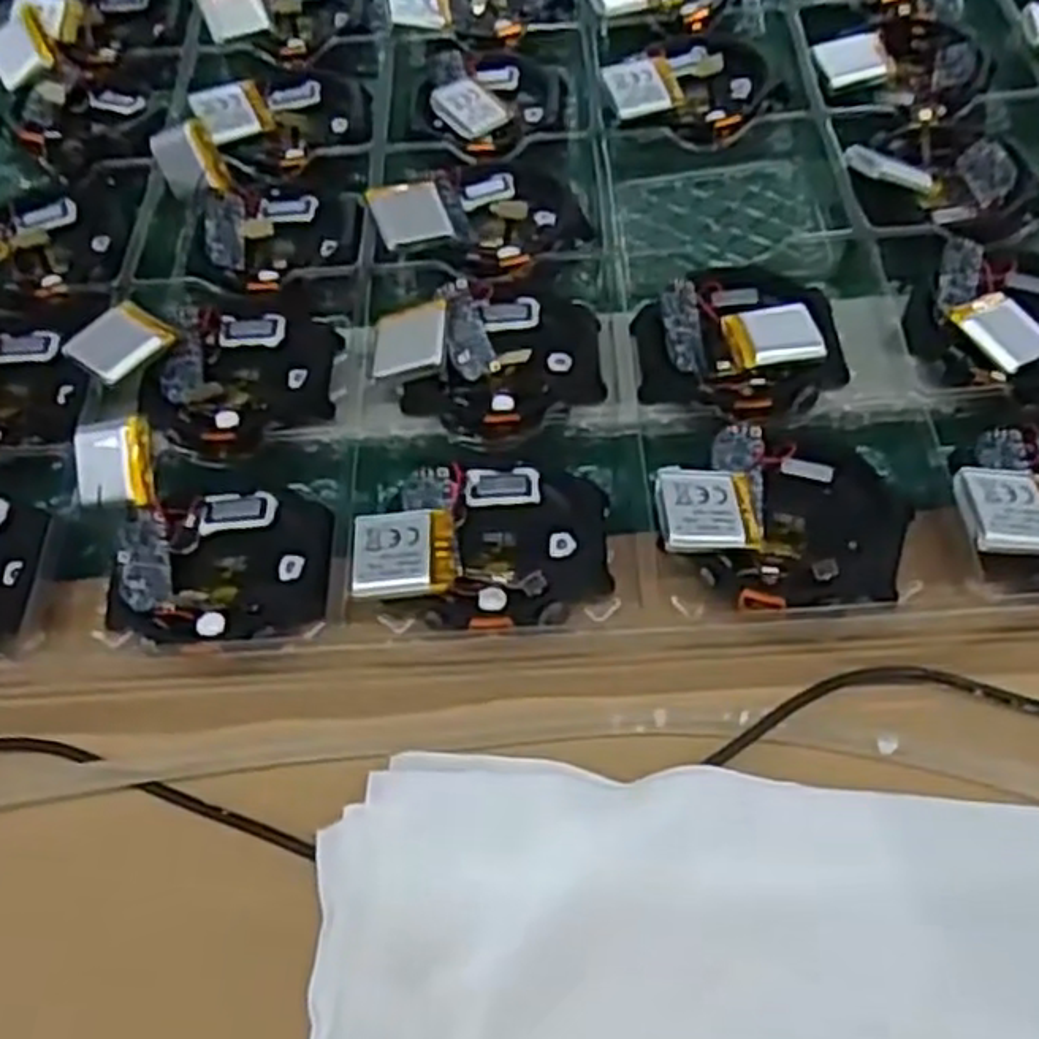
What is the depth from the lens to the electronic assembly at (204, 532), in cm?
23.6
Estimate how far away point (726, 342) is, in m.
0.26
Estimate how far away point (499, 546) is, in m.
0.23
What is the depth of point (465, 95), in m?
0.33
